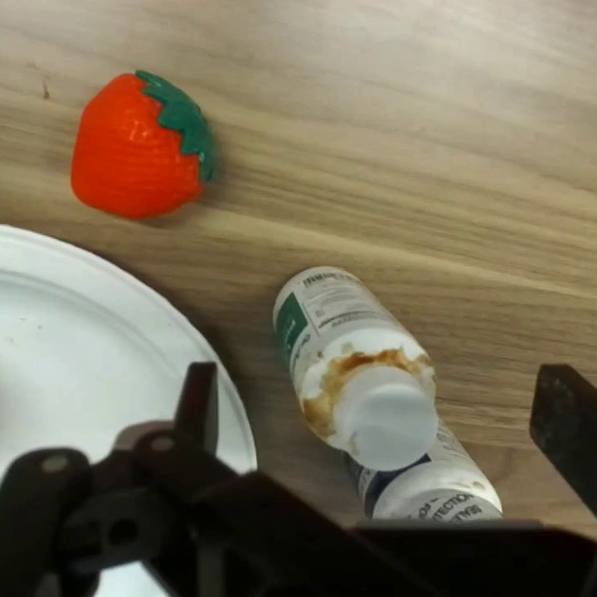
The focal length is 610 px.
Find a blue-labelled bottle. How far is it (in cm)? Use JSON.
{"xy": [435, 480], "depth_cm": 20.7}
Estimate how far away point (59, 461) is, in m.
0.108
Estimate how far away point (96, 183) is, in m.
0.196
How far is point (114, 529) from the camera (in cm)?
11.2
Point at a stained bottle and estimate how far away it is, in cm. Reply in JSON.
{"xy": [356, 361], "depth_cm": 17.6}
